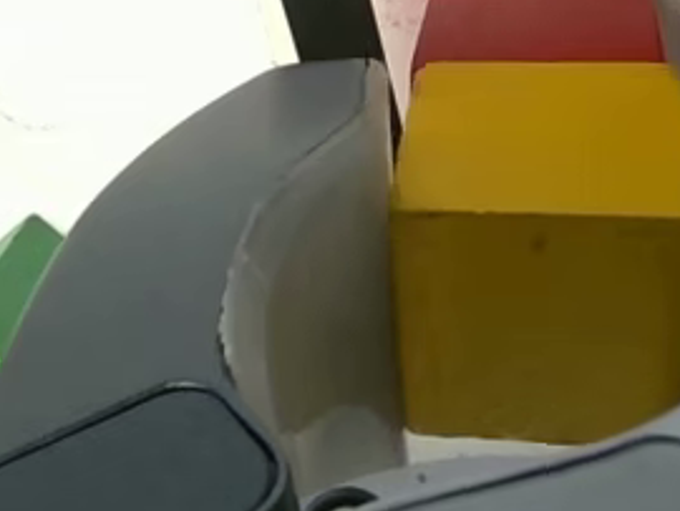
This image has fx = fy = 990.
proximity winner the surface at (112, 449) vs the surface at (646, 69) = the surface at (112, 449)
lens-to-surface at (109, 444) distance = 0.073 m
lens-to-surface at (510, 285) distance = 0.118 m
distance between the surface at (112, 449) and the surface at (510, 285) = 0.059 m
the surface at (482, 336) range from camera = 0.123 m
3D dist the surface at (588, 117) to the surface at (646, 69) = 0.015 m
